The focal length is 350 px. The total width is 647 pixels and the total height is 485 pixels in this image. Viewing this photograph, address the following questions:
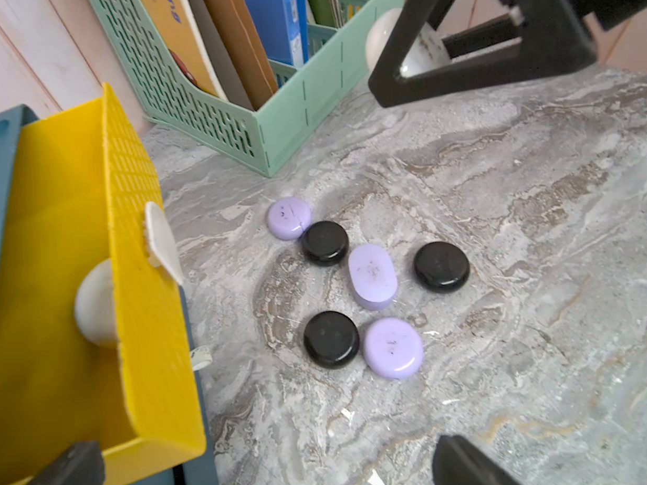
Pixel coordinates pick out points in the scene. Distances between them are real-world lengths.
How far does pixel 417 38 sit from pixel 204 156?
369 mm

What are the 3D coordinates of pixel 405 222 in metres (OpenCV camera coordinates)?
(0.082, -0.019, 0.392)

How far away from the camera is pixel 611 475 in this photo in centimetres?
27.7

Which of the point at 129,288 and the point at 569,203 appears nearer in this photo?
the point at 129,288

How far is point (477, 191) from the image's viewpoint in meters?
0.409

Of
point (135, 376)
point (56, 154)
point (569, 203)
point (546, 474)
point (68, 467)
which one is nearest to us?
point (68, 467)

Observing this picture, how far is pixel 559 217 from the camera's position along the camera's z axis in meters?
0.388

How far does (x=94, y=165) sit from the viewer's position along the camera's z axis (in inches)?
7.61

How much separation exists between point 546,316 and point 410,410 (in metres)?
0.142

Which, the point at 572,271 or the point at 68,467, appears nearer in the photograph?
the point at 68,467

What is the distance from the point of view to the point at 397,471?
276 mm

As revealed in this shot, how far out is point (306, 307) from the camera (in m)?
0.345

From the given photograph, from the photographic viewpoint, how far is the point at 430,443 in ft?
0.936

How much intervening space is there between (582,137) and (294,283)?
0.351m

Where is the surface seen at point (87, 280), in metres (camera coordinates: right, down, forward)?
(-0.120, 0.018, 0.162)

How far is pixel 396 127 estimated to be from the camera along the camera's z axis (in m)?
0.467

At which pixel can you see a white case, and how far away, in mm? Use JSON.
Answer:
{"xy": [93, 303], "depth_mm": 158}

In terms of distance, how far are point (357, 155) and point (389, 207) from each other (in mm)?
82
